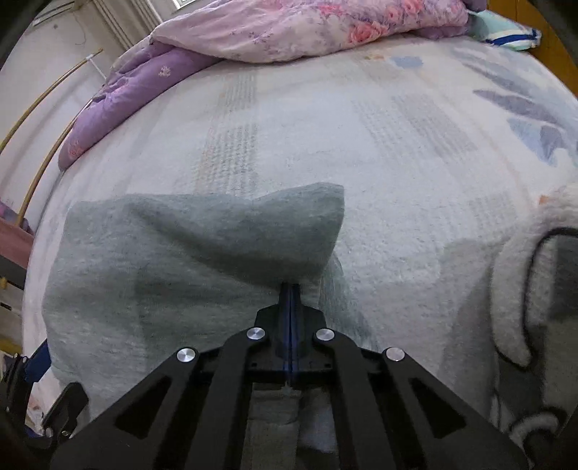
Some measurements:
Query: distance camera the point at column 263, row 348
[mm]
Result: 79 mm
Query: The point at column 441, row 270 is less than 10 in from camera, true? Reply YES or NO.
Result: YES
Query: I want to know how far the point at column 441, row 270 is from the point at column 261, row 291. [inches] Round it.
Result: 5 in
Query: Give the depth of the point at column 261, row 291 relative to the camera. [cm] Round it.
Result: 13 cm
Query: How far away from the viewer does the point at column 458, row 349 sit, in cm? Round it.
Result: 11 cm
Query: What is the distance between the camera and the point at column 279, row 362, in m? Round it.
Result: 0.07 m
